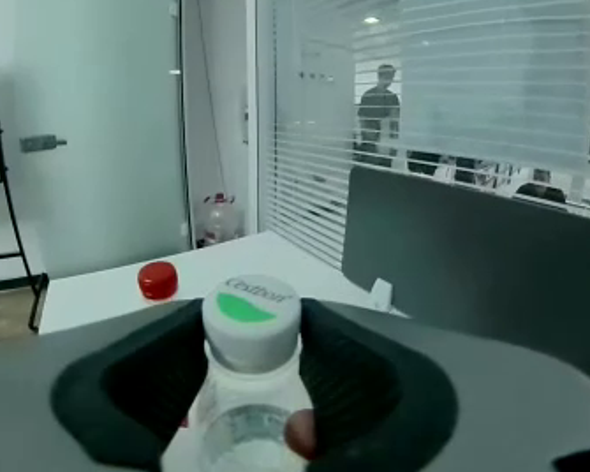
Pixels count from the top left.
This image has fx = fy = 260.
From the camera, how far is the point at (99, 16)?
roughly 0.837 m
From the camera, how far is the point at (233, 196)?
roughly 2.032 m
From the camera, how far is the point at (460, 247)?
roughly 0.375 m
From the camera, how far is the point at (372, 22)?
roughly 0.410 m
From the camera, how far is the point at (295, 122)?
roughly 0.664 m
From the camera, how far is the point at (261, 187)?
roughly 0.814 m
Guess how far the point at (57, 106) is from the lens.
roughly 0.898 m
